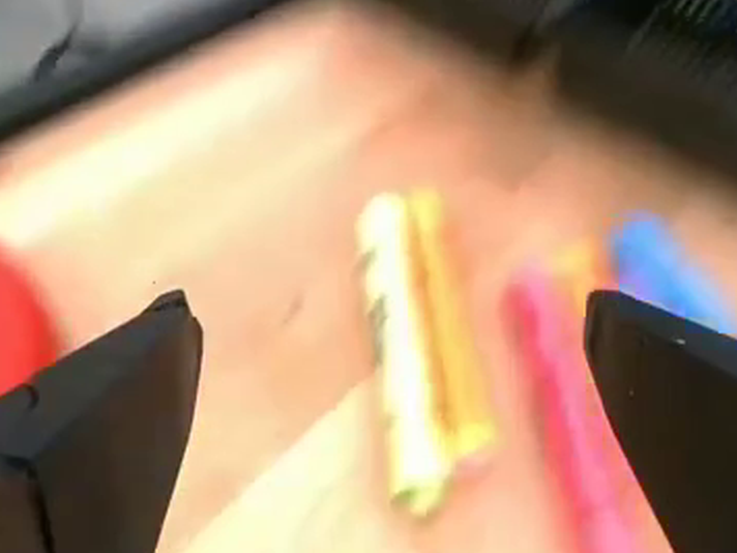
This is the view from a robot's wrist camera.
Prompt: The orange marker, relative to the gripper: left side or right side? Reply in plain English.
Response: Pretty sure it's right.

